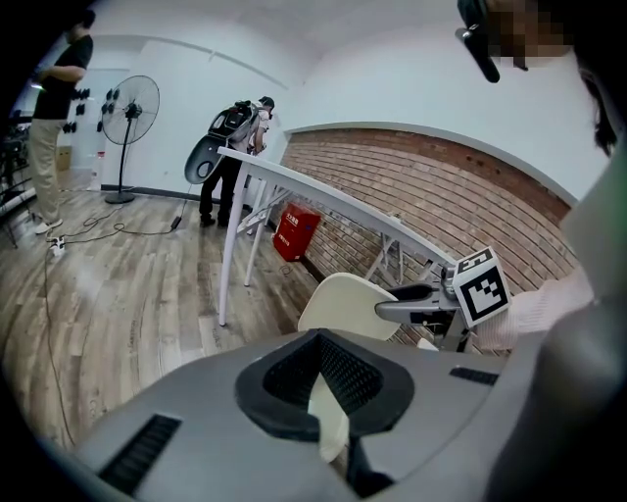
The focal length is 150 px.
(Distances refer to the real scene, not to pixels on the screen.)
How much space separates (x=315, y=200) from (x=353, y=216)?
4.58 inches

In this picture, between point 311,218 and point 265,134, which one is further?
point 265,134

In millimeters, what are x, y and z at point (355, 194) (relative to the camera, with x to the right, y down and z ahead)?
(328, -472, 1138)

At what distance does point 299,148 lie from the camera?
69.52 inches

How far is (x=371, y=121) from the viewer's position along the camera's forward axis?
867 millimetres

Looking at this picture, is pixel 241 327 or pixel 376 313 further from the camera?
pixel 241 327

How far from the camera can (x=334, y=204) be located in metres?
0.396

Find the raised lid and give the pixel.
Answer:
(347, 303)

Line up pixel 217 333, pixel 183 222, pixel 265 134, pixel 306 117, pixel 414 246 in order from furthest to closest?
pixel 265 134
pixel 306 117
pixel 183 222
pixel 217 333
pixel 414 246

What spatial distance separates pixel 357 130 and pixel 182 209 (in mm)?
2140

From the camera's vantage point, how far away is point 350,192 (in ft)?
3.844

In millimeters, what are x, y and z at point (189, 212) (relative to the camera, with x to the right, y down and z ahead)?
(-1529, -490, 1452)

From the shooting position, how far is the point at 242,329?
664 mm

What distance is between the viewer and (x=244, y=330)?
26.22 inches

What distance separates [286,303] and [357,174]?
115.7cm

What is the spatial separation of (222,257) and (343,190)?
1.163m

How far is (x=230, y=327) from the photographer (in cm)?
64.2

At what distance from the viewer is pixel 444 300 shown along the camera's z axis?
0.156 m
